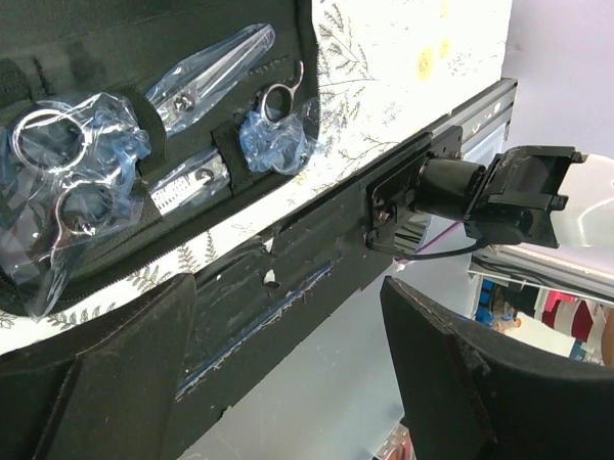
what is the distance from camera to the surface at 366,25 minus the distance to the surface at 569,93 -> -26.5 cm
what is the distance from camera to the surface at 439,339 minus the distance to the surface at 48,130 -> -6.7 cm
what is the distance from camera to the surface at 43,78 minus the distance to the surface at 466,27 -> -28.1 cm
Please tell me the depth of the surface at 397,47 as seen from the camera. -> 34.5 cm
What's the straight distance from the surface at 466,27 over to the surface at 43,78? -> 42.3 cm
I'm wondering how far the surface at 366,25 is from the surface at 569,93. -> 41.7 cm
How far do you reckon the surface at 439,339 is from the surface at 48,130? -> 16.6 cm
